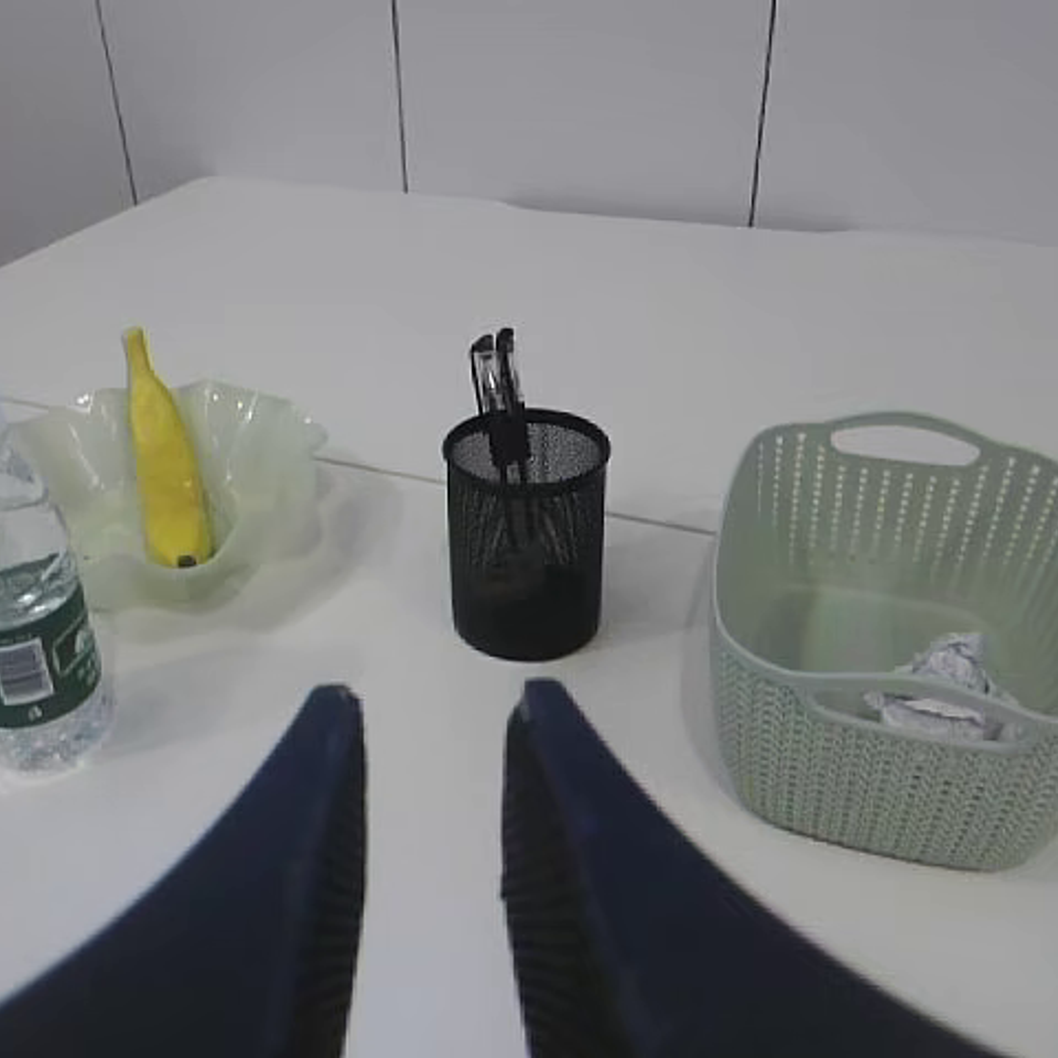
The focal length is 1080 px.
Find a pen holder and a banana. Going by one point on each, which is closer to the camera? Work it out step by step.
Pen holder: at (527, 530), depth: about 51.0 cm
Banana: at (168, 479), depth: about 66.2 cm
Compare the depths: 51.0 < 66.2
Closer: pen holder
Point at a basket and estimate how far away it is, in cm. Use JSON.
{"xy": [856, 560], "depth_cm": 57.9}
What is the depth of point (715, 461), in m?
0.718
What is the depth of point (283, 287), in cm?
105.4
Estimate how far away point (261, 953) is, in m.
0.070
